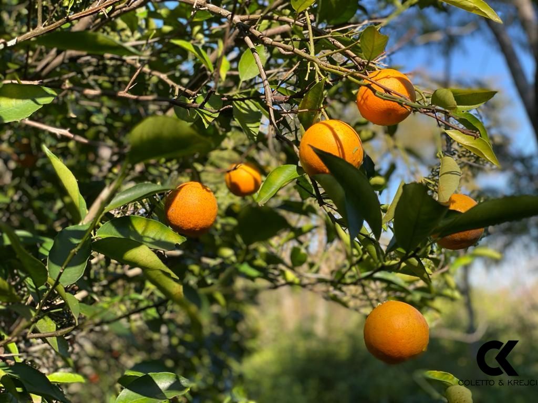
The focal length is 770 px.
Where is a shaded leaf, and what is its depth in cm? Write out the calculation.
Location: (142, 231)
Edges: (103, 225), (184, 240)
Size in the image = sqrt((184 - 103)^2 + (240 - 225)^2) = 82 px
Actual size: about 8.3 cm
Distance = focal length * actual size / size in the image = 770 * 8.3 / 82 = 77.9 cm
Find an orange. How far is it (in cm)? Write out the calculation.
Location: (396, 332)
Edges: (364, 329), (428, 336)
Size in the image = sqrt((428 - 364)^2 + (336 - 329)^2) = 64 px
Actual size: about 6.5 cm
Distance = focal length * actual size / size in the image = 770 * 6.5 / 64 = 78.2 cm
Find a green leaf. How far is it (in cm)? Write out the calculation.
Location: (86, 42)
Edges: (39, 37), (140, 53)
Size in the image = sqrt((140 - 39)^2 + (53 - 37)^2) = 102 px
Actual size: about 8.8 cm
Distance = focal length * actual size / size in the image = 770 * 8.8 / 102 = 66.4 cm
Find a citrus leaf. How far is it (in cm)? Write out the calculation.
Location: (355, 193)
Edges: (314, 147), (379, 237)
Size in the image = sqrt((379 - 314)^2 + (237 - 147)^2) = 111 px
Actual size: about 10.2 cm
Distance = focal length * actual size / size in the image = 770 * 10.2 / 111 = 70.8 cm
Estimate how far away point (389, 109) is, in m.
0.753
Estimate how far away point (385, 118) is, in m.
0.767
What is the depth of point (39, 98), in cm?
82.7
